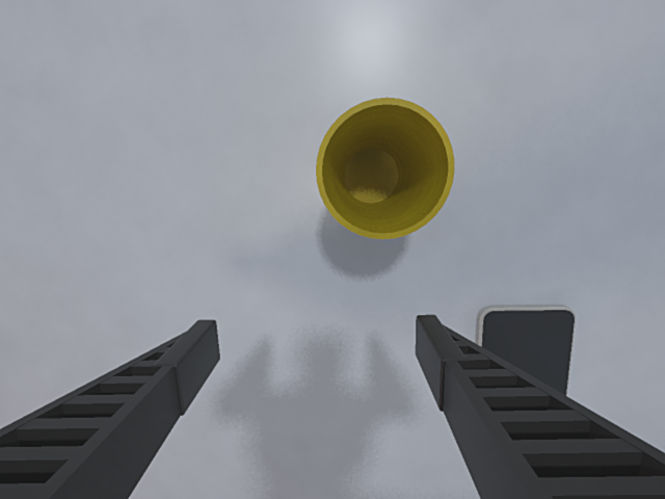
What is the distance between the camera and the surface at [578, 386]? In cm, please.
28.1 cm.

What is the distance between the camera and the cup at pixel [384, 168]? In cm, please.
25.0 cm.

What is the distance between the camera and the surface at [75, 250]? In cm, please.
27.7 cm.

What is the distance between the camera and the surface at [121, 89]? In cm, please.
25.2 cm.

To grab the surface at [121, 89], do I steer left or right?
Left.

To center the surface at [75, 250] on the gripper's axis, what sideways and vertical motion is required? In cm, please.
20.9 cm to the left, then 0.1 cm up.

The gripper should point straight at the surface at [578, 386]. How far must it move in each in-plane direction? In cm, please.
20.9 cm to the right, then 11.1 cm down.

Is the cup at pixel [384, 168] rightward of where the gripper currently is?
Yes.

